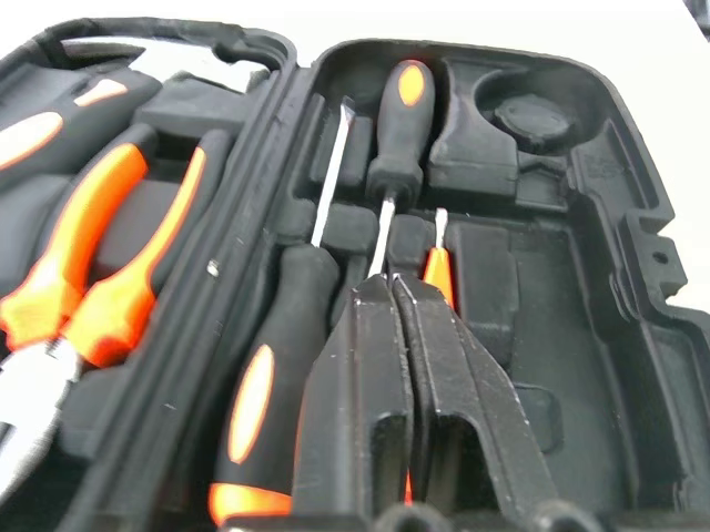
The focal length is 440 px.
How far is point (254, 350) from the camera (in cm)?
11.9
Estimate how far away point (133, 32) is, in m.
0.22
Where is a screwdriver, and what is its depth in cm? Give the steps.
Position in the image: (395, 176)
Edges: (370, 165), (421, 173)
Apparent size = √((421 - 370)² + (173 - 165)²) = 52 px
Physical size ≈ 2.0 cm
Distance = focal length × physical size / apparent size = 440 × 2.0 / 52 = 16.9 cm
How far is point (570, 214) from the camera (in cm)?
16.6
